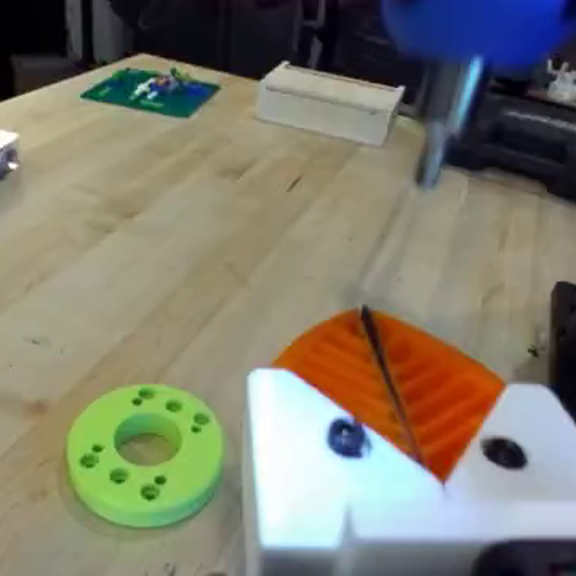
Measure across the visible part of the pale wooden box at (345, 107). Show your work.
Real size ~ 20.2 cm
Endpoints: (259, 89), (394, 118)
Size in the image = sqrt((394 - 259)**2 + (118 - 89)**2) = 138 px
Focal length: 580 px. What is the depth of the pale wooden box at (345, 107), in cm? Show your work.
Distance = focal length * real size / size in the image = 580 * 20.2 / 138 = 84.9 cm
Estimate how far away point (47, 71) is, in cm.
209.8
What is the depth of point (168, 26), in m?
1.97
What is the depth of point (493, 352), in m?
0.48
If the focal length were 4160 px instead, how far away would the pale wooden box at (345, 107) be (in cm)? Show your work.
Distance = focal length * real size / size in the image = 4160 * 20.2 / 138 = 608.9 cm
